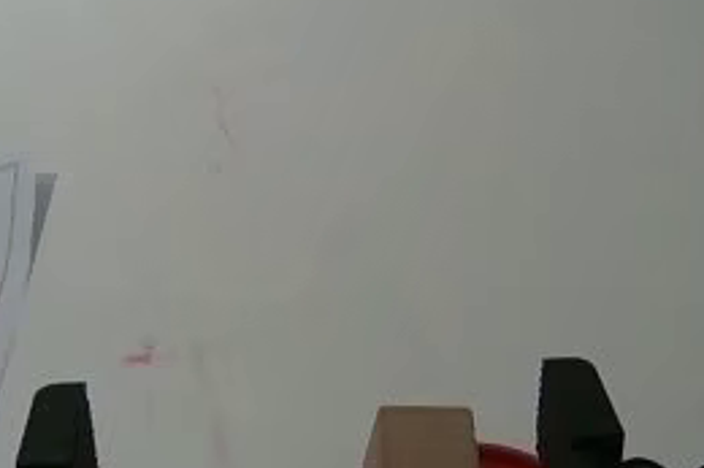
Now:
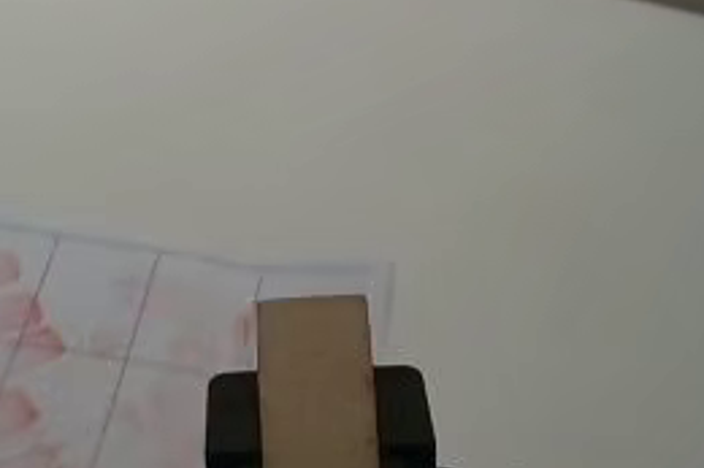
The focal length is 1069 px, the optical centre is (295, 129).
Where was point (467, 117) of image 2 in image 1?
[148, 3]
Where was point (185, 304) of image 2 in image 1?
out of view
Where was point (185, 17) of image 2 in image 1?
out of view
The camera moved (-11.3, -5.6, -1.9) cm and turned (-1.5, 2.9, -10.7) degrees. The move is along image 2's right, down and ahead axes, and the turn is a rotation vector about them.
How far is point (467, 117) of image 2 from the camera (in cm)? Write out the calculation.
In image 1: (148, 3)
Lens distortion: small
With the camera's turn undone = (148, 3) rotated by (1.5, -2.9, 10.7) degrees = (121, -57)
Parallax in x = 121 - 467 = -346 px
Pixels from centre = 121 - 295 = -174 px
Depth = (focal length · move right - pixels from centre · move ahead) / parallax = (1069 · (-11.3) - (-174) · (-1.9)) / (-346) = (-12079.7 - 330.6) / (-346) = -12410.3 / (-346) = 35.9 cm
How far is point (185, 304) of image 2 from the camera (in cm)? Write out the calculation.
In image 1: out of view, so can't triangulate
Depth ≈ 31.3 cm
